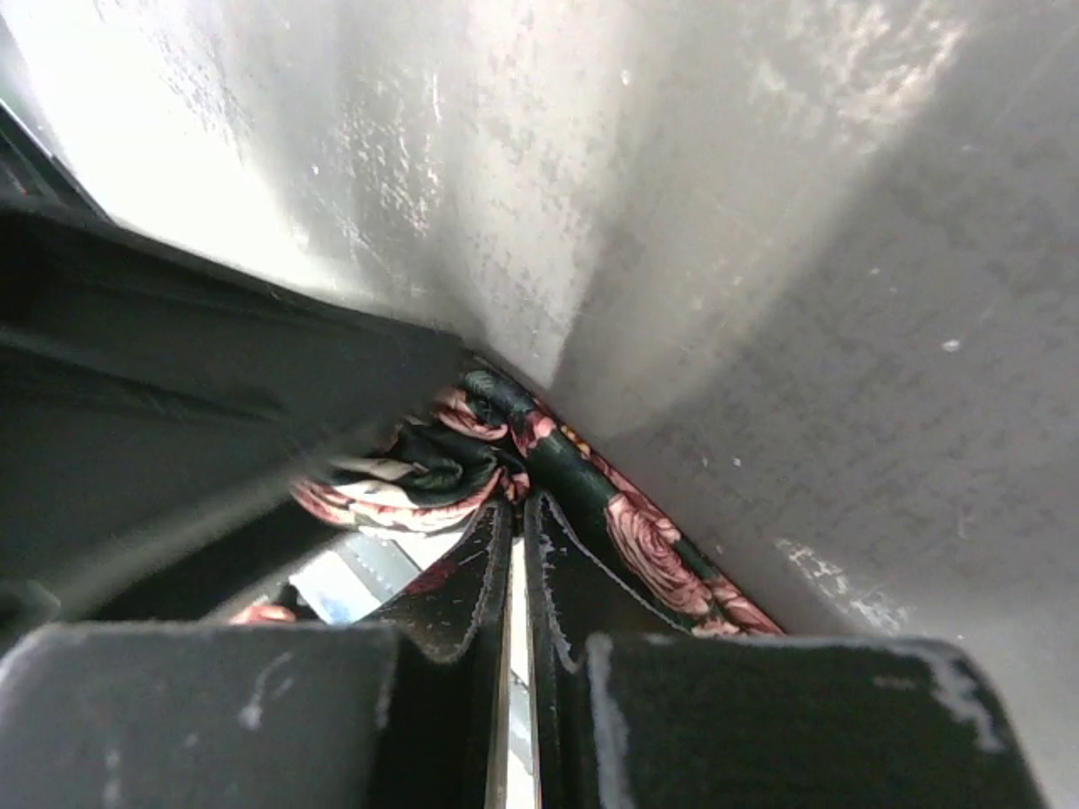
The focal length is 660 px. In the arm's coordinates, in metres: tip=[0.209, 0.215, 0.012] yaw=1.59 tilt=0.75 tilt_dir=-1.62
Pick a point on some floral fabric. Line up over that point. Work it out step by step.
Floral fabric: at (489, 442)
Spot straight below the gripper: (540, 484)
Gap right in the picture ≈ -0.006 m
Gap up in the picture ≈ 0.018 m
Picture right, in the arm's axes = (cos(yaw), sin(yaw)) = (cos(1.59), sin(1.59)) = (-0.019, 1.000)
Picture up, in the arm's axes = (-sin(yaw), cos(yaw)) = (-1.000, -0.019)
Move = gap right × picture right + gap up × picture up = -0.006 × (-0.019, 1.000) + 0.018 × (-1.000, -0.019) = (-0.018, -0.006) m
Goal = tip + move = (0.209, 0.215) + (-0.018, -0.006) = (0.191, 0.209) m
Distance to move = √((-0.018)² + (-0.006)²) = 0.019 m
Lined up before moving (within 0.02 m)? 0.019 < 0.02, so yes
